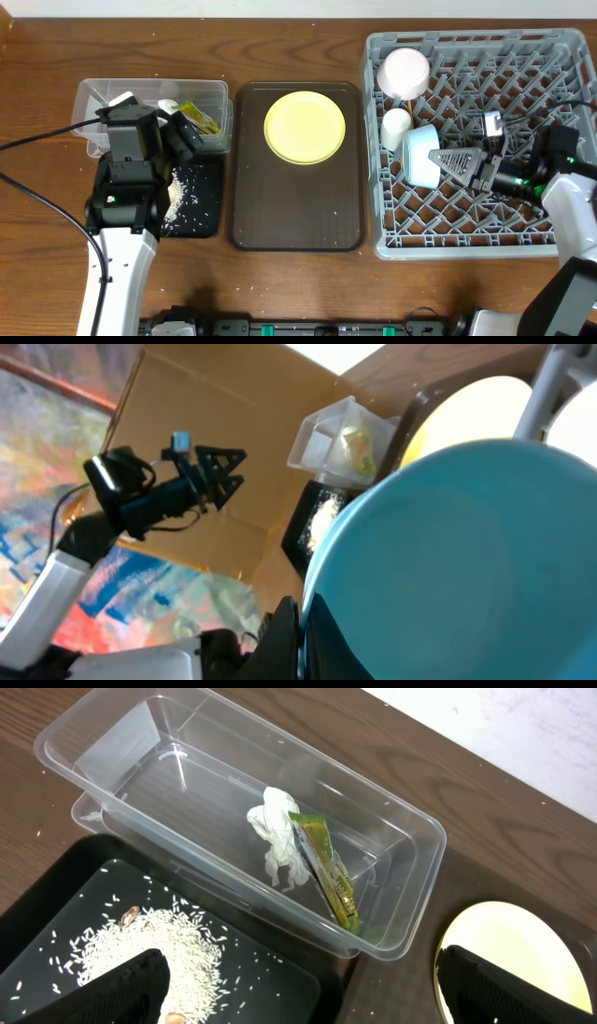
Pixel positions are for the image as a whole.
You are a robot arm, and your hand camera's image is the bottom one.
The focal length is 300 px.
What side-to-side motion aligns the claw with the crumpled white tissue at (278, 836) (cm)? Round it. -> left: 2 centimetres
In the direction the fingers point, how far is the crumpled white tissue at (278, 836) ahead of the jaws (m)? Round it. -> 0.21 metres
